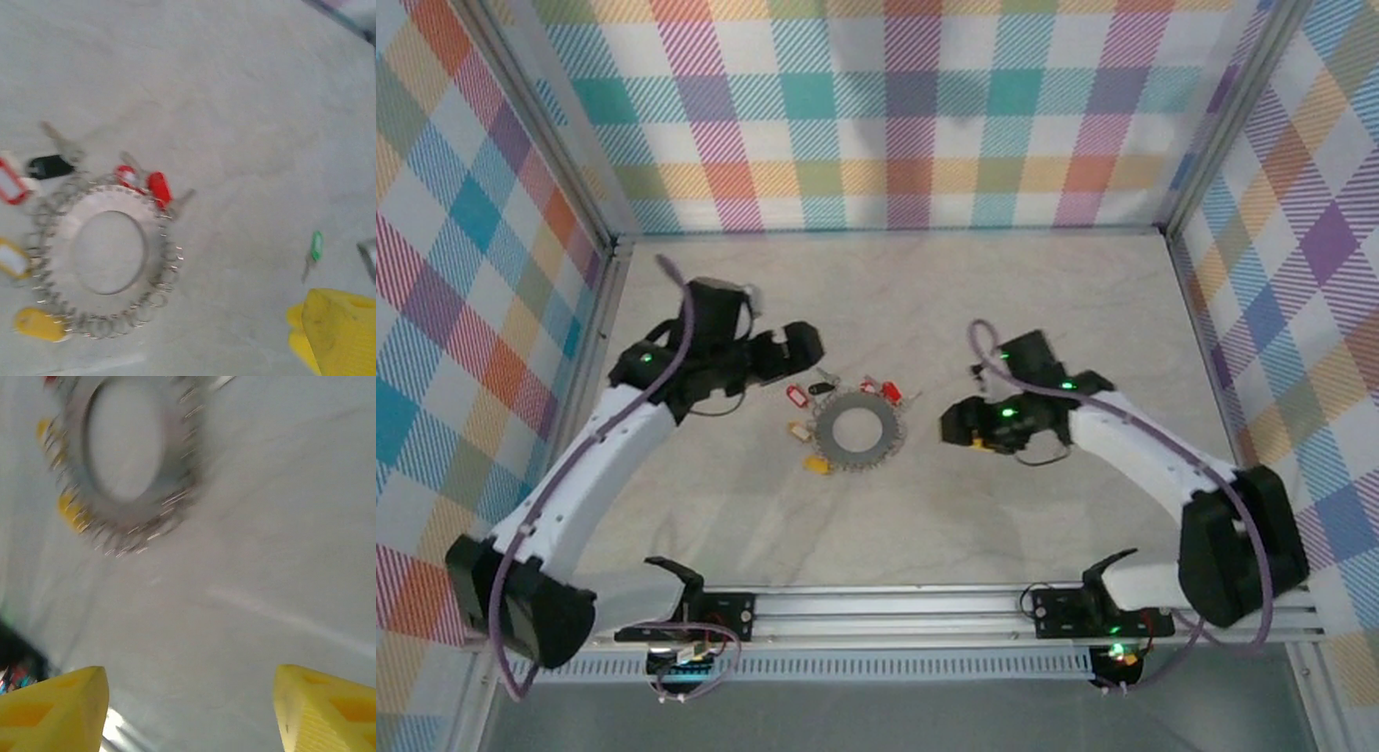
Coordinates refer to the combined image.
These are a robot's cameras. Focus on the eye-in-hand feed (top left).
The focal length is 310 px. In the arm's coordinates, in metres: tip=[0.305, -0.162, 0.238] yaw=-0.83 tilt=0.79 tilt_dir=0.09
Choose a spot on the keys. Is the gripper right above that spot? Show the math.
Keys: pixel (158, 188)
Spot straight below the gripper: (19, 259)
Gap right in the image ≈ 0.145 m
Gap up in the image ≈ 0.074 m
Image right, in the arm's axes = (cos(yaw), sin(yaw)) = (cos(-0.83), sin(-0.83)) = (0.675, -0.738)
Image up, in the arm's axes = (-sin(yaw), cos(yaw)) = (0.738, 0.675)
Move = gap right * image right + gap up * image up = 0.145 * (0.675, -0.738) + 0.074 * (0.738, 0.675) = (0.152, -0.057) m
Goal = tip + move = (0.305, -0.162) + (0.152, -0.057) = (0.457, -0.219) m
Distance to move = sqrt(0.152^2 + (-0.057)^2) = 0.162 m
Lined up (within 0.02 m)? 0.162 >= 0.02, so no
